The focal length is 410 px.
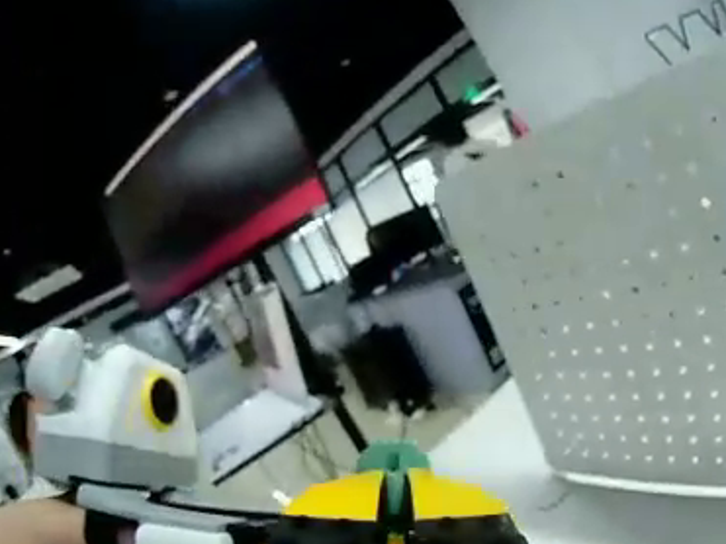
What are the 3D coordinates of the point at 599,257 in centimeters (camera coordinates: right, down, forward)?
(18.3, -1.2, 28.5)

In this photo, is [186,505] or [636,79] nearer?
[186,505]

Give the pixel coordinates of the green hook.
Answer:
(390, 464)

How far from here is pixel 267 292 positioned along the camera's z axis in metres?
0.827

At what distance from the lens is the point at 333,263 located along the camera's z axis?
18.038 feet

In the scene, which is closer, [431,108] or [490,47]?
[490,47]

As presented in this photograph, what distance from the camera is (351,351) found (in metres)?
2.832

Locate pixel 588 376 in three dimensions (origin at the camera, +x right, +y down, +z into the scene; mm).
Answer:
(207, 97, 335)

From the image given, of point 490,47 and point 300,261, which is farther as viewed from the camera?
point 300,261

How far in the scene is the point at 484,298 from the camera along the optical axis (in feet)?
1.327

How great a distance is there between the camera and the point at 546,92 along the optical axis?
2.396 m

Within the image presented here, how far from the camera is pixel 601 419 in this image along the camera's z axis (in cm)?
33.7

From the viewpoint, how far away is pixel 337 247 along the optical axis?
217.65 inches

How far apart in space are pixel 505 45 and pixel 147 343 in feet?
15.683

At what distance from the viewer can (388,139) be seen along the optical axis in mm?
4675

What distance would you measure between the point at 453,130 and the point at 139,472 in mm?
4229

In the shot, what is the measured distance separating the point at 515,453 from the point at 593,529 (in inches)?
8.02

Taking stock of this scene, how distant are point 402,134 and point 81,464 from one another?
4702mm
